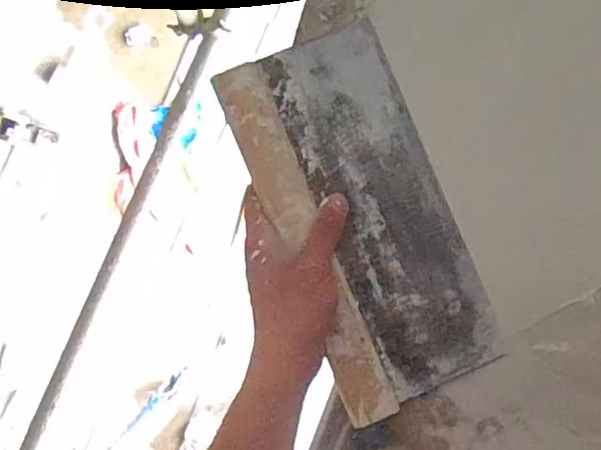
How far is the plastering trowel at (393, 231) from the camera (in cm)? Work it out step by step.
Edge pixels: (290, 48), (432, 389)
Physical size ≈ 24.6 cm
Size in the image = sqrt((432 - 290)^2 + (389 - 48)^2) = 369 px
Focal length ≈ 570 px
Depth = focal length * physical size / size in the image = 570 * 24.6 / 369 = 38.0 cm
